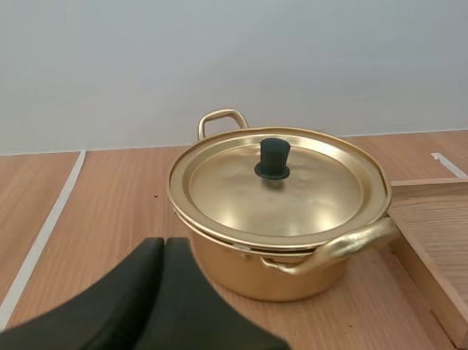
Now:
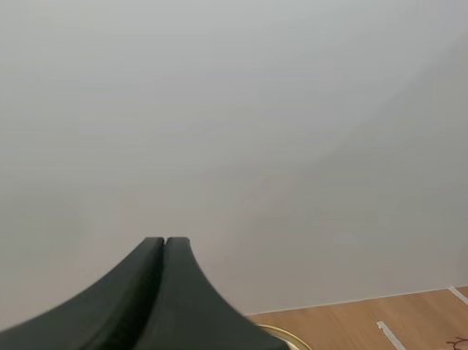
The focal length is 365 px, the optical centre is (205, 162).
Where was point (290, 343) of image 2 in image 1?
[329, 145]
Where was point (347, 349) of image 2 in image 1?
[393, 176]
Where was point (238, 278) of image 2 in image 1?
[257, 89]
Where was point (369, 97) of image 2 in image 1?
out of view
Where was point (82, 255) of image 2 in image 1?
[49, 40]
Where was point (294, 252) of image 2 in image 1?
[336, 58]
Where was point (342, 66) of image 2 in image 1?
out of view
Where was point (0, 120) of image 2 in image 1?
out of view
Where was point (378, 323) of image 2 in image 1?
[434, 154]
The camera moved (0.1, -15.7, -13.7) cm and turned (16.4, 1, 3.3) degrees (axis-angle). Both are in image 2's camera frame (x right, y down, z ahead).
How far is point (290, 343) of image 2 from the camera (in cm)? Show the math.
In image 1: (329, 145)
Lens distortion: small
With the camera's turn undone = (329, 145) rotated by (-16.4, -1, -3.3) degrees = (327, 244)
Disparity in y = 244 - 343 = -99 px
Pixels from centre = 244 - 162 = 82 px
Depth = (focal length * move down - pixels from centre * move ahead) / disparity = (365 * (-15.7) - 82 * (-13.7)) / (-99) = (-5730.5 - (-1123.4)) / (-99) = -4607.1 / (-99) = 46.5 cm
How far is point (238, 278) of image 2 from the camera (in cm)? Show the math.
In image 1: (257, 89)
Lens distortion: small
With the camera's turn undone = (257, 89) rotated by (-16.4, -1, -3.3) degrees = (248, 192)
Disparity in y = 192 - 278 = -86 px
Pixels from centre = 192 - 162 = 30 px
Depth = (focal length * move down - pixels from centre * move ahead) / disparity = (365 * (-15.7) - 30 * (-13.7)) / (-86) = (-5730.5 - (-411)) / (-86) = -5319.5 / (-86) = 61.9 cm
